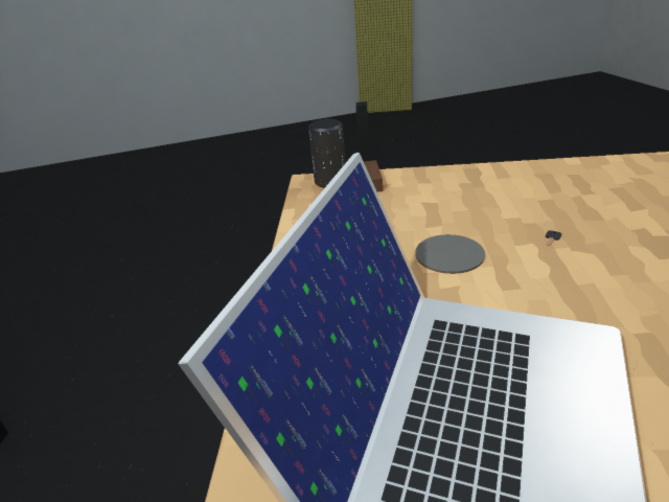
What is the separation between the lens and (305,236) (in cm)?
44.9

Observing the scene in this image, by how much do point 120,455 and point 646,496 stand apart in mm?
1506

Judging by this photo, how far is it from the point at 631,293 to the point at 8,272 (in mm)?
2750

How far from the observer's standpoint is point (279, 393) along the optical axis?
1.233 feet

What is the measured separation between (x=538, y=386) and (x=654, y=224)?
43.4 cm

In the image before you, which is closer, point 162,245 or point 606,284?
point 606,284

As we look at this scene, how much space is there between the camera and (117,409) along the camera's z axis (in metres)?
1.69

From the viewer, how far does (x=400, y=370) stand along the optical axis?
1.811ft

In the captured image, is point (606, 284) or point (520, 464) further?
point (606, 284)

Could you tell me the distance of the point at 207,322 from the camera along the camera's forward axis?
6.698 feet

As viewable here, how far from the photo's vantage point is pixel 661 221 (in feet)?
2.59

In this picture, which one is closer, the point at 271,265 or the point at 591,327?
the point at 271,265

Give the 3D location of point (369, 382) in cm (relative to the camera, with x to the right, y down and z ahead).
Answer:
(3.5, 13.0, 49.2)

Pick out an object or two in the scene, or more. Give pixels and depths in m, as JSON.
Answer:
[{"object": "can", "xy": [326, 150], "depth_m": 0.944}, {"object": "coaster", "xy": [450, 254], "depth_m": 0.751}, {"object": "laptop", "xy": [408, 378], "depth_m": 0.542}]

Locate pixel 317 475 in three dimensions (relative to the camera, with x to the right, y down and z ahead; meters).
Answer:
(-0.014, 0.178, 0.394)

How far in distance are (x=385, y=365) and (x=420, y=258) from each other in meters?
0.26

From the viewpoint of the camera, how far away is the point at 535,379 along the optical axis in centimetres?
52.6

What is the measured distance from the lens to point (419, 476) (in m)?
0.44
